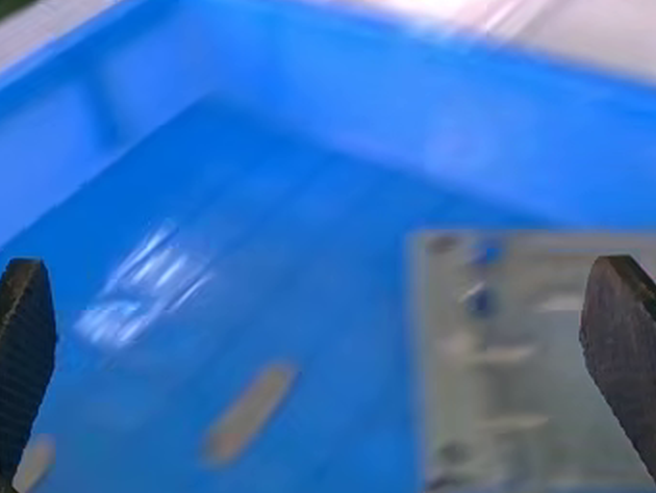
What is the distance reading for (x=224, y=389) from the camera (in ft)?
1.07

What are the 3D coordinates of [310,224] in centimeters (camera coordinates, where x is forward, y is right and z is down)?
(39.1, -0.9, -1.0)

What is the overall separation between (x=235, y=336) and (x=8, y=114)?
0.15 meters

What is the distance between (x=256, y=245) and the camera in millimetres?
385

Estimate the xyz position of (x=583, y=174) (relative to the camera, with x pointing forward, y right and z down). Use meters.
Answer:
(0.356, 0.105, -0.030)

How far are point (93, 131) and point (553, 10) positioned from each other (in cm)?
28.1

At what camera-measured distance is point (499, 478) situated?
28.1 cm

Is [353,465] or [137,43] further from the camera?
[137,43]

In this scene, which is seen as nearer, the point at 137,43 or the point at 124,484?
the point at 124,484

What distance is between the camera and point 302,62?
0.41 metres

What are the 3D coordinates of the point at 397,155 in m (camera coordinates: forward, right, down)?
(0.409, 0.033, -0.044)

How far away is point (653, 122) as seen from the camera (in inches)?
12.79

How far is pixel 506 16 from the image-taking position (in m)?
0.51

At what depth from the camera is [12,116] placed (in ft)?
1.26

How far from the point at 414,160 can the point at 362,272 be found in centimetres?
7.1

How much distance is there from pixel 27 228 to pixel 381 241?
178mm

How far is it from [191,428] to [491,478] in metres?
0.11

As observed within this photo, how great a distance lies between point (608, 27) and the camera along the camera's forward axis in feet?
1.60

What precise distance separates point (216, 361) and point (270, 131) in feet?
0.50

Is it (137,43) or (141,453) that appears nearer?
(141,453)

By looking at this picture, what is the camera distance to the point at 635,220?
35.6 centimetres
